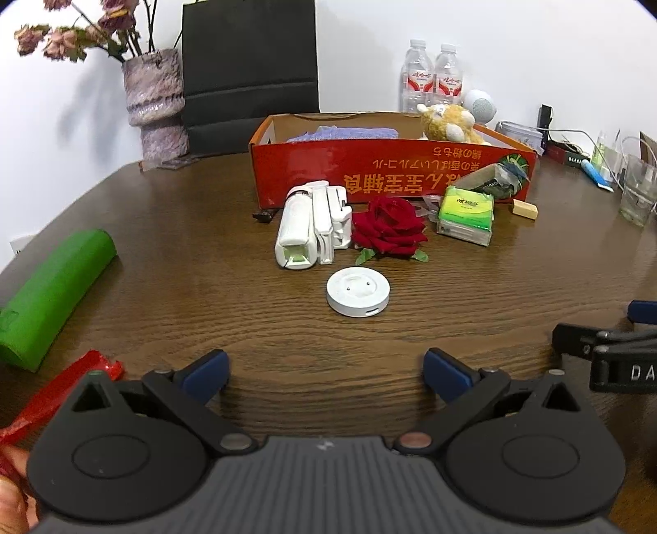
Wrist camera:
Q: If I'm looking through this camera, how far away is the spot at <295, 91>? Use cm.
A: 47.0 centimeters
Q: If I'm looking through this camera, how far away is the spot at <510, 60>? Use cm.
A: 48.6 centimeters
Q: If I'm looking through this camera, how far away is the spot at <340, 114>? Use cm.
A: 44.5 centimeters
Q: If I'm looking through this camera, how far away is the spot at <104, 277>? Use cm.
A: 22.4 centimeters
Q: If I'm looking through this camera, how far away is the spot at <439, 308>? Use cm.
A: 18.9 centimeters
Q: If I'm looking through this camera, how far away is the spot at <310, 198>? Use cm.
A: 25.9 centimeters
